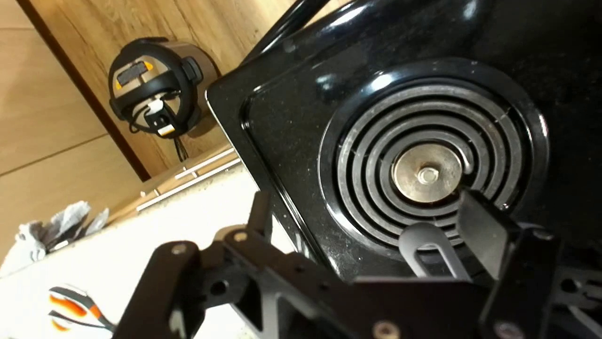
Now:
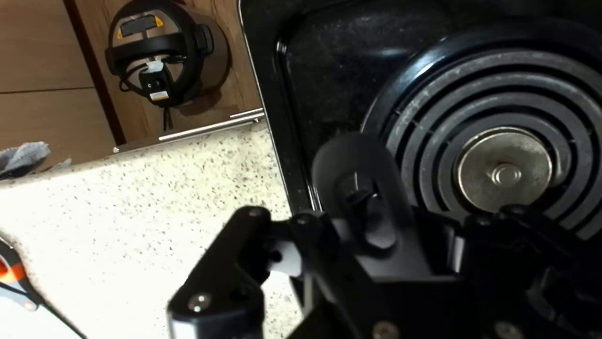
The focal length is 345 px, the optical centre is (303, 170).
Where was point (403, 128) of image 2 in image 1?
[346, 158]
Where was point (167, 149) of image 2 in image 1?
[183, 197]
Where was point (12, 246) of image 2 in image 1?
[85, 293]
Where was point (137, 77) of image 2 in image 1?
[143, 118]
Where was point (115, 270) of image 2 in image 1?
hidden
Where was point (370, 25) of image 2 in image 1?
[303, 89]
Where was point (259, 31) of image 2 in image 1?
[225, 112]
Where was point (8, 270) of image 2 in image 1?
[87, 312]
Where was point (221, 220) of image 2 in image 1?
hidden
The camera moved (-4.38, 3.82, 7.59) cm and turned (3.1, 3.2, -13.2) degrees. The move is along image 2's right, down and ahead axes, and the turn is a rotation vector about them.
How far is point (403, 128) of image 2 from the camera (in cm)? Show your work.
Match in image 1: (346, 158)
Lens distortion: small
With the camera's turn undone = (346, 158) rotated by (-3.1, -3.2, 13.2) degrees = (326, 184)
Parallax in x = 326 - 403 = -77 px
Pixels from centre = 326 - 303 = 23 px
Depth = (focal length * move right - pixels from centre * move ahead) / parallax = (345 * (-4.38) - 23 * 7.59) / (-77) = (-1511.1 - 174.57) / (-77) = -1685.67 / (-77) = 21.9 cm
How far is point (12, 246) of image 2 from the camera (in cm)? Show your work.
Match in image 1: (85, 293)
Lens distortion: small
With the camera's turn undone = (85, 293) rotated by (-3.1, -3.2, 13.2) degrees = (27, 261)
Parallax in x = 27 - 12 = 15 px
Pixels from centre = 27 - 303 = -276 px
Depth = (focal length * move right - pixels from centre * move ahead) / parallax = (345 * (-4.38) - (-276) * 7.59) / 15 = (-1511.1 - (-2094.84)) / 15 = 583.74 / 15 = 38.9 cm
